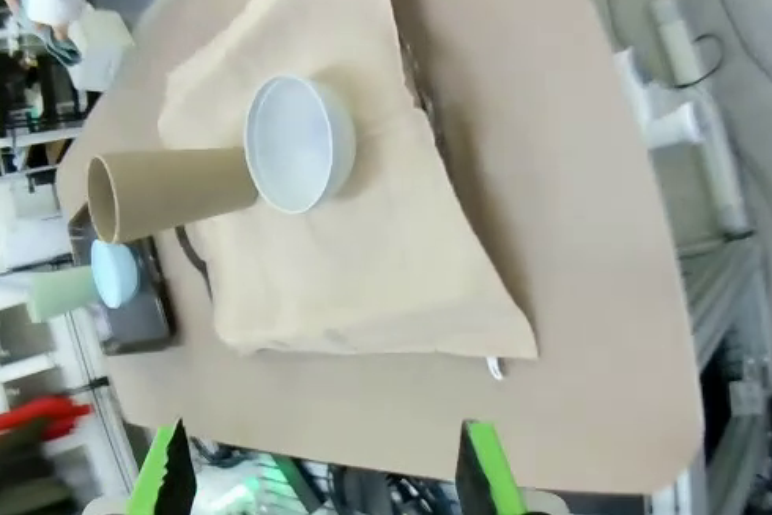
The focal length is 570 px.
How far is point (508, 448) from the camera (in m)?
0.42
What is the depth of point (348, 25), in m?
0.42
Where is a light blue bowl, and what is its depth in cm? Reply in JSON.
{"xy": [114, 265], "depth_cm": 85.6}
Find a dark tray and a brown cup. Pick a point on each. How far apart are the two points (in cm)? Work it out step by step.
Dark tray: pixel (142, 326), depth ≈ 95.8 cm
Brown cup: pixel (142, 192), depth ≈ 48.9 cm
Offset across the image ≈ 20.9 cm
Depth offset = 95.8 - 48.9 = 46.9 cm
Distance = √(offset across the image² + depth offset²) = √(20.9² + 46.9²) = 51.3 cm
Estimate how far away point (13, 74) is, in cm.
282.9
